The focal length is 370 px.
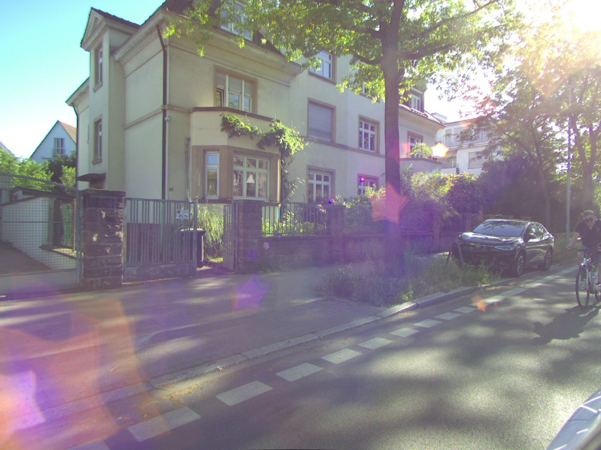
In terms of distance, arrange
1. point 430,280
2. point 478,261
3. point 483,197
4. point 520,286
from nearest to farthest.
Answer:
point 430,280 < point 520,286 < point 478,261 < point 483,197

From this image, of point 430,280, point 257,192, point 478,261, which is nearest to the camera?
point 430,280

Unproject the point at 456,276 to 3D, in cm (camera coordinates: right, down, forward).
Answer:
(383, 121, 925)

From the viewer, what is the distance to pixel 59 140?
52407 mm

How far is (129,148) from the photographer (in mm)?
15641

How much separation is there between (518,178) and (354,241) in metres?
20.7

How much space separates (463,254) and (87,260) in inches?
338

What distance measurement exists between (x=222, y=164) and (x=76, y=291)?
24.5 ft

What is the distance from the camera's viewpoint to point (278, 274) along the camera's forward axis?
29.6 ft

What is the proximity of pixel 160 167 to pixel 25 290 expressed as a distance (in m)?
7.79

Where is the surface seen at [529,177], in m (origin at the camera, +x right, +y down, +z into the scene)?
(15.58, -3.13, 25.73)

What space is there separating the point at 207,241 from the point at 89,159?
9.80m

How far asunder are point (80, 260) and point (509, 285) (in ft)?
31.6

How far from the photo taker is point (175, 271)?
26.8 feet

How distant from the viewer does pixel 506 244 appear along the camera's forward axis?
10695mm

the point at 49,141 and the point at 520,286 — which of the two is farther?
the point at 49,141

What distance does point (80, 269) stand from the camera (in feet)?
22.4

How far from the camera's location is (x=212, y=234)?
11884 mm

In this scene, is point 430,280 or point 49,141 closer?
point 430,280

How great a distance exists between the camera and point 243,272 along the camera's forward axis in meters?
9.17

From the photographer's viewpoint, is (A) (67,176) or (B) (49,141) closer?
(A) (67,176)

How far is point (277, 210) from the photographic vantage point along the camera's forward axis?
14943 millimetres

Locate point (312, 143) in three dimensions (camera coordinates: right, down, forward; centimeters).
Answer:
(57, -381, 1808)
